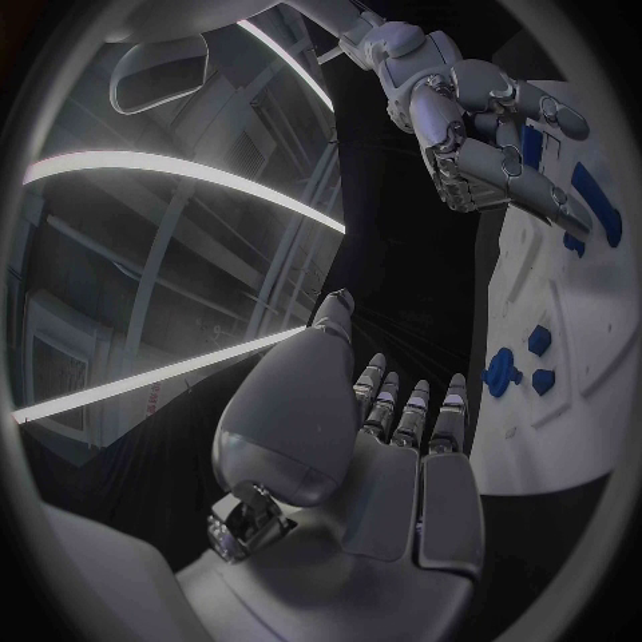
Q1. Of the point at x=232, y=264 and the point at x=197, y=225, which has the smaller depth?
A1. point at x=197, y=225

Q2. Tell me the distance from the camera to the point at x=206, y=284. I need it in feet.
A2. 6.7

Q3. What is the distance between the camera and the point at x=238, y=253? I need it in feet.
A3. 7.4

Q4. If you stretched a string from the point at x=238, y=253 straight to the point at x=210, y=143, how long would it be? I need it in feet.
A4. 4.1

